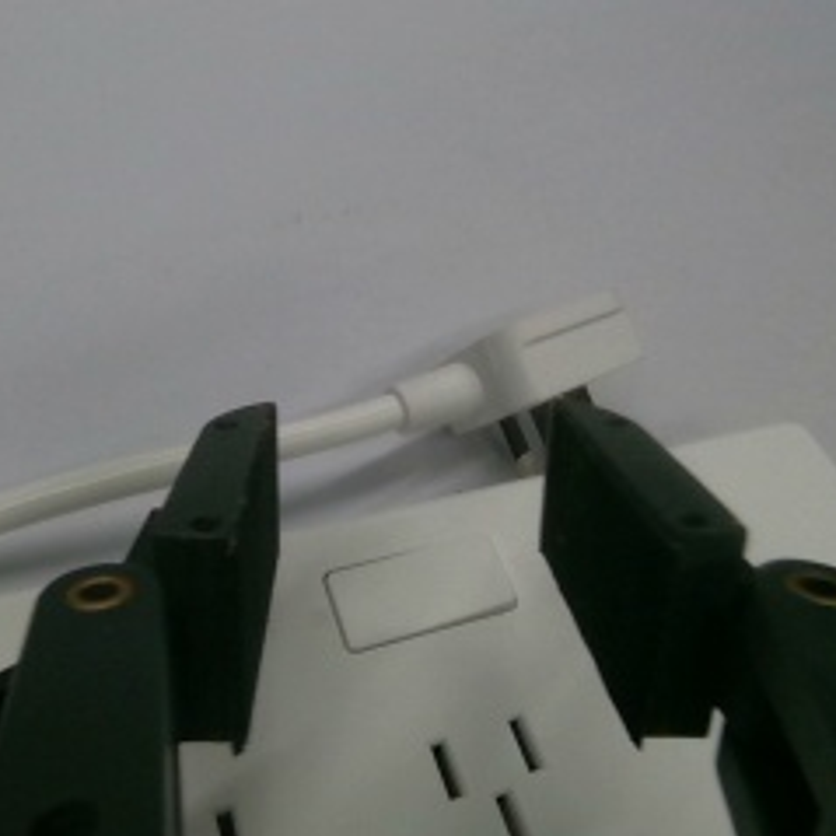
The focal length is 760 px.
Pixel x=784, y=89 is 0 millimeters above the table.
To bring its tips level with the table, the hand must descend 44 millimeters.
